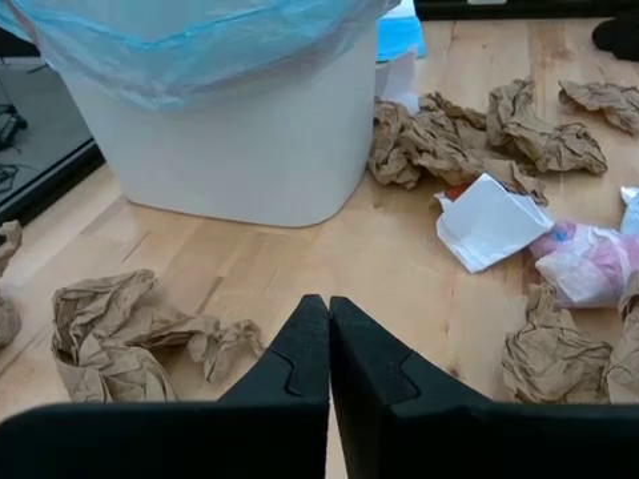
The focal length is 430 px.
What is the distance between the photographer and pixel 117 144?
0.29 m

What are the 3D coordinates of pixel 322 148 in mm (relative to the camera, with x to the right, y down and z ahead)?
(2, -56, 267)

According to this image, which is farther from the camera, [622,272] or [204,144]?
[204,144]

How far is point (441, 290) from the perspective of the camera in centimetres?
23.8

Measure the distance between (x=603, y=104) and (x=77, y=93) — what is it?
15.87 inches

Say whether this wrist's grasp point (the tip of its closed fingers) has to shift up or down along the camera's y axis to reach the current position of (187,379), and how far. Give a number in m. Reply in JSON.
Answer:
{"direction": "down", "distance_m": 0.049}

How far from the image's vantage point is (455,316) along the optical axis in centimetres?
22.3

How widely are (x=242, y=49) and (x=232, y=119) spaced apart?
5.0 centimetres

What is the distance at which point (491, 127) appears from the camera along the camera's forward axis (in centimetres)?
35.5

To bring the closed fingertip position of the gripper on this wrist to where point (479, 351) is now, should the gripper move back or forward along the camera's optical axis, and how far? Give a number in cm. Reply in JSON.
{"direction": "forward", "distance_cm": 9.6}

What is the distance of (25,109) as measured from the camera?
10.001 ft

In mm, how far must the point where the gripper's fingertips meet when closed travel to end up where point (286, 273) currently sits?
153

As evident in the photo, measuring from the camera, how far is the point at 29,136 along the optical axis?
2.69m

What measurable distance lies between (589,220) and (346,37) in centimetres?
19.6

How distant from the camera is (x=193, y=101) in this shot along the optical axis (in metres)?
0.22

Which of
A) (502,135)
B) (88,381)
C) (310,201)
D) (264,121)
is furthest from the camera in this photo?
(502,135)

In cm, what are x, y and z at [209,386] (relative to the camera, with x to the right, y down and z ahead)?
(-5.3, 7.1, 20.4)

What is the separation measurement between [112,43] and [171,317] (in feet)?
0.47

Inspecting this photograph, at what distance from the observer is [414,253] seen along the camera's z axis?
0.878 feet

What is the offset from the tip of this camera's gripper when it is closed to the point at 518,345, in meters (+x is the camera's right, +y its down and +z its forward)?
(0.085, 0.027, 0.086)

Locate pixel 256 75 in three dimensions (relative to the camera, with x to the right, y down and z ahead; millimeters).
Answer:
(-32, -82, 214)

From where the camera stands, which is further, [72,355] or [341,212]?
[341,212]

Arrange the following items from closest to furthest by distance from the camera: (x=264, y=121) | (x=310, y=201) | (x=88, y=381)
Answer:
(x=88, y=381), (x=264, y=121), (x=310, y=201)

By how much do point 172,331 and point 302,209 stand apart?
11.9cm

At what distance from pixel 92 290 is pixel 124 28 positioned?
143 millimetres

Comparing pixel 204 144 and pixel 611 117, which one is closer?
pixel 204 144

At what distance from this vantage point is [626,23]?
557 mm
